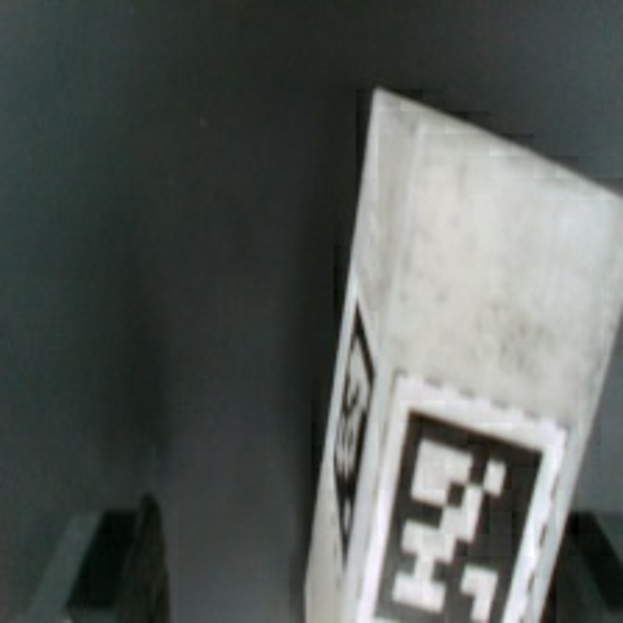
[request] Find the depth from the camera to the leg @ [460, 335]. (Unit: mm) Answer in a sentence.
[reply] It's roughly 60 millimeters from the lens.
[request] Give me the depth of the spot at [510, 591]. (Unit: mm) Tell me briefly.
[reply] Somewhere near 68 millimeters.
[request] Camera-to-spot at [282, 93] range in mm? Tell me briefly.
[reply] Around 79 millimeters.
